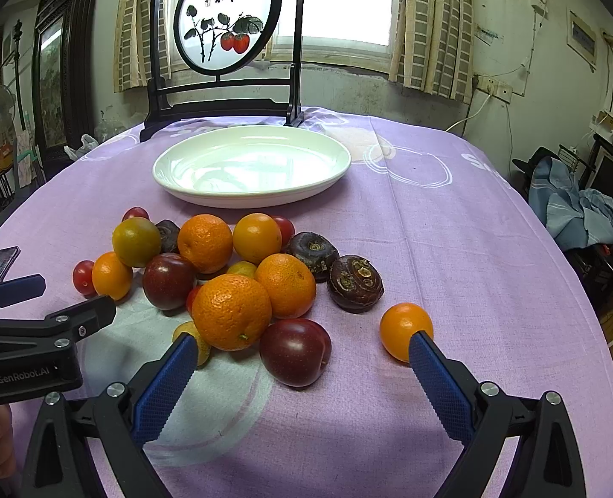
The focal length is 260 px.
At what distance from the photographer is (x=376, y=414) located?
0.125 meters

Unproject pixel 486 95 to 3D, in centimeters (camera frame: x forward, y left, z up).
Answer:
(81.4, -79.6, 69.5)

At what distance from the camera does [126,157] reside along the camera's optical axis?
1.259ft

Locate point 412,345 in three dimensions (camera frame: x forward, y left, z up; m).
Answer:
(0.106, -0.048, -0.043)

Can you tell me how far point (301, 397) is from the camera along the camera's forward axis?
0.134m

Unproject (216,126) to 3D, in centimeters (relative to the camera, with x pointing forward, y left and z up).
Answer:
(50.0, 19.1, 26.5)

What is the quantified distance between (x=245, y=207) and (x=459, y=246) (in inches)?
8.67

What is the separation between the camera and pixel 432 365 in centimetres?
8.5

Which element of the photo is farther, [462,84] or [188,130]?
[462,84]

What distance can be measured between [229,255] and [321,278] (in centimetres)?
7.2

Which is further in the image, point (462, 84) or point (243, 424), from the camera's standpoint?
point (462, 84)

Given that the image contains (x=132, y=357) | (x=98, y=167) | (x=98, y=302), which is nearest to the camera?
(x=98, y=302)

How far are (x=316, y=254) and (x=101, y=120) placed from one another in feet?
5.760

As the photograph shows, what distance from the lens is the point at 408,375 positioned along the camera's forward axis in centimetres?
14.4

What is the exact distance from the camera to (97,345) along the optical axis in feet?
0.453

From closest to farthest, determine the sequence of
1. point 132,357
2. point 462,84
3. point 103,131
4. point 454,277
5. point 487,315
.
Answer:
point 132,357 < point 487,315 < point 454,277 < point 462,84 < point 103,131

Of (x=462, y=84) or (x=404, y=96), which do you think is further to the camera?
(x=404, y=96)

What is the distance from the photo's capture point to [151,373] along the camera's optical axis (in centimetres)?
7.2

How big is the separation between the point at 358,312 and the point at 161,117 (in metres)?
0.638

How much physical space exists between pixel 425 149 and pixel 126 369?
1.774ft

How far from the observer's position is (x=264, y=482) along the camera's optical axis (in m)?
0.093

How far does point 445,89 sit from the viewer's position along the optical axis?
75.1cm

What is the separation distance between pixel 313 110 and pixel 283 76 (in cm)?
55.7
